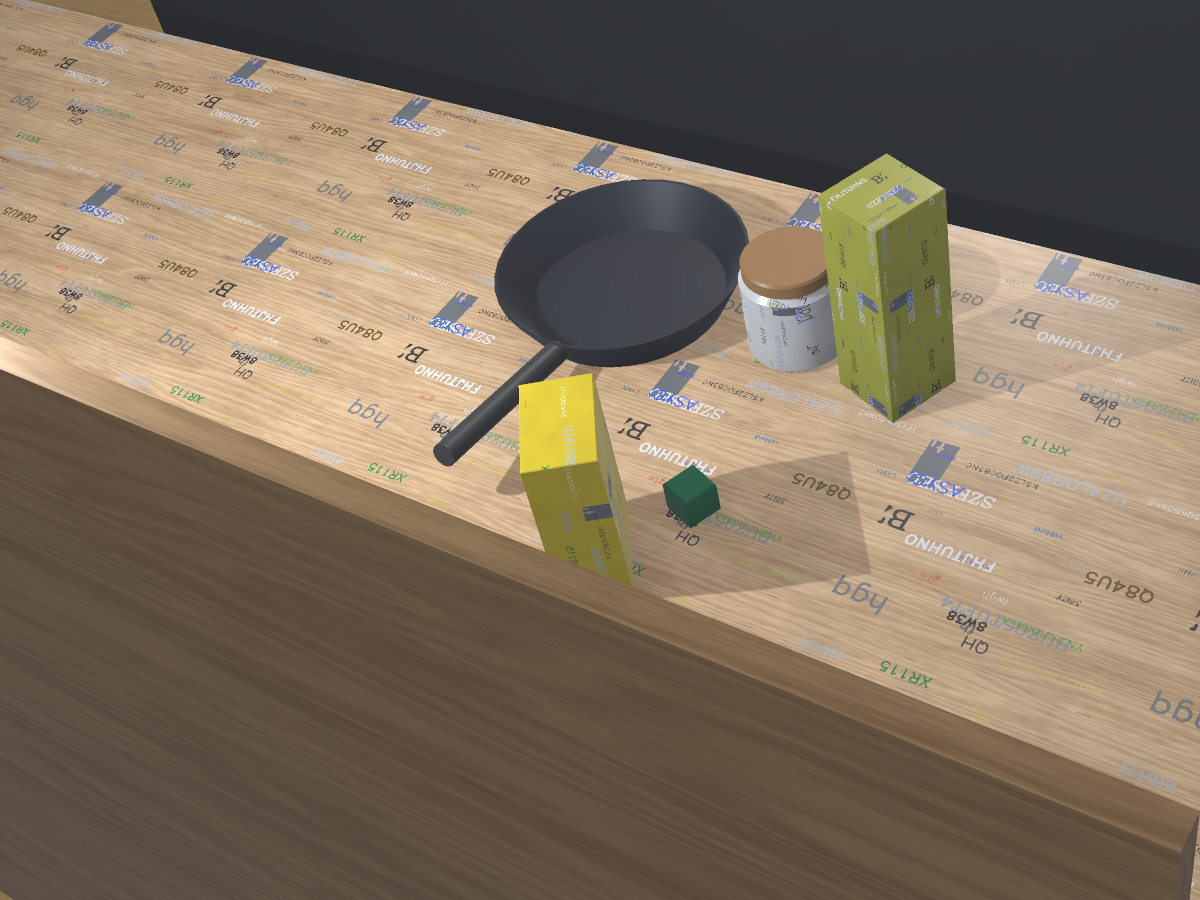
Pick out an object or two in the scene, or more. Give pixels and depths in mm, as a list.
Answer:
- cube (691,496): 1386 mm

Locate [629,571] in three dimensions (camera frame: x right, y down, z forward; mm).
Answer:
(23, 96, 1356)

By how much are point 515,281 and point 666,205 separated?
0.168 m

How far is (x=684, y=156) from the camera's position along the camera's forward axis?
2.125m

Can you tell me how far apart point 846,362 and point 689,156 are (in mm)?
731

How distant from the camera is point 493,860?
42.55 inches

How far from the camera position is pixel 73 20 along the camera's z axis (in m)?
2.196

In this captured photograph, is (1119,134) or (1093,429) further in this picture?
(1119,134)

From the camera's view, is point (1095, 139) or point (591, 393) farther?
point (1095, 139)

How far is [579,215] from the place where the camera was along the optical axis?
1.674 m

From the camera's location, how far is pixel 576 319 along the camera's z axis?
1.605 m

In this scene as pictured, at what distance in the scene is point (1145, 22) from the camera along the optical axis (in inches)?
64.11

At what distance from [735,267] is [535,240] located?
20.4 cm

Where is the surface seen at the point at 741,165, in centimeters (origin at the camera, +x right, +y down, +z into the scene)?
(17.1, -34.5, 207.9)

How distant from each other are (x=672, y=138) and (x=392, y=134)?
395 millimetres

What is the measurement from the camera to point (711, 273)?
161.4 centimetres

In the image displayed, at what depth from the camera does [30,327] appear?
5.778 ft
